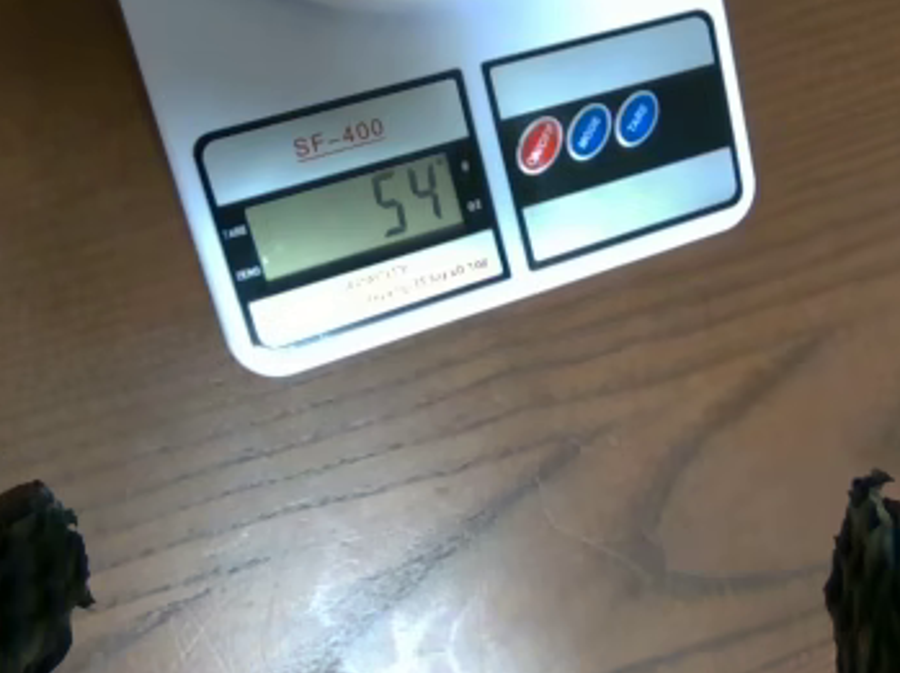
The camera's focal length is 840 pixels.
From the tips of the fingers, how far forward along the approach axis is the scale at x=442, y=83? Approximately 14 centimeters
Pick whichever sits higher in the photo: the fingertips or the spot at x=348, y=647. The fingertips
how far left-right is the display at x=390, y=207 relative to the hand 2 centimeters left
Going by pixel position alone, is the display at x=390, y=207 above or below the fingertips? Above
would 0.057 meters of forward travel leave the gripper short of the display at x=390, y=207 Yes
